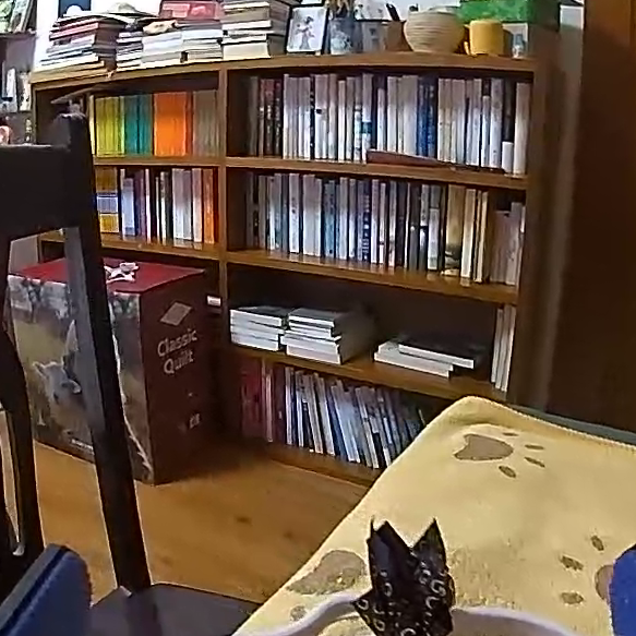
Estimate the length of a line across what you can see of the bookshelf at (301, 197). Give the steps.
Real size ≈ 83.5 cm
Opposite edges: (292, 57), (314, 380)
Apparent size = √((314 - 292)² + (380 - 57)²) = 324 px
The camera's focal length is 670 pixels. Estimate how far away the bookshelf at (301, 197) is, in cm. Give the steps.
Depth = focal length · real size / apparent size = 670 · 83.5 / 324 = 172.7 cm
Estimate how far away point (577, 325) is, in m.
1.650
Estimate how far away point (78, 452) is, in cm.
185.4
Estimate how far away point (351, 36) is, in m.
1.486
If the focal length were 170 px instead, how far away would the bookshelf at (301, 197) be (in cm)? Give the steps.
Depth = focal length · real size / apparent size = 170 · 83.5 / 324 = 43.8 cm
